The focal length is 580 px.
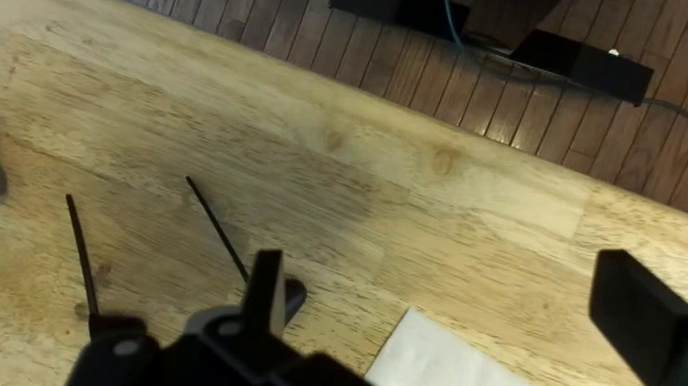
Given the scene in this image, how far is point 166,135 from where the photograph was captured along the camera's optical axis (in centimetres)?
35.9

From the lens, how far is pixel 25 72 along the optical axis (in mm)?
365

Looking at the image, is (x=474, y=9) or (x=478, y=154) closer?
(x=478, y=154)

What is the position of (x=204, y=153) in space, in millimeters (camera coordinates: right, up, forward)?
(-87, 24, 357)

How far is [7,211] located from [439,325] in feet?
0.94

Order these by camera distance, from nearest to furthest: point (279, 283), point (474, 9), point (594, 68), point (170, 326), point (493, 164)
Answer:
point (279, 283)
point (493, 164)
point (170, 326)
point (474, 9)
point (594, 68)

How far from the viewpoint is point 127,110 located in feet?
1.18

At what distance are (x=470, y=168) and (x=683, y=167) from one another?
1059 mm

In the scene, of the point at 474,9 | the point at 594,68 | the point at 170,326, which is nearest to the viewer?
the point at 170,326

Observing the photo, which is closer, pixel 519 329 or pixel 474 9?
pixel 519 329

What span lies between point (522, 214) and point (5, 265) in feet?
1.08

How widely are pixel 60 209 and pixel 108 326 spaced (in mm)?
82

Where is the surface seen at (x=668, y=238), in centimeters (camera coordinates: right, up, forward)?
(18.5, -2.6, 33.3)

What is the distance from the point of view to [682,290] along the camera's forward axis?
334 millimetres

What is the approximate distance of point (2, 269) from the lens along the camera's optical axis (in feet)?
1.22

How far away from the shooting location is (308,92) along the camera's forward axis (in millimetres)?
350

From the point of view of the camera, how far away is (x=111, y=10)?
360 mm

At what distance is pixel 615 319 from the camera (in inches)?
5.86

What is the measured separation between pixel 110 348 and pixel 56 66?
1.033ft

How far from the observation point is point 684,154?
3.933 ft

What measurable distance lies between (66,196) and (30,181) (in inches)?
1.08

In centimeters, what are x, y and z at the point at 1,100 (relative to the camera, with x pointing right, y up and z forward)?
(-22.1, 6.0, 36.8)
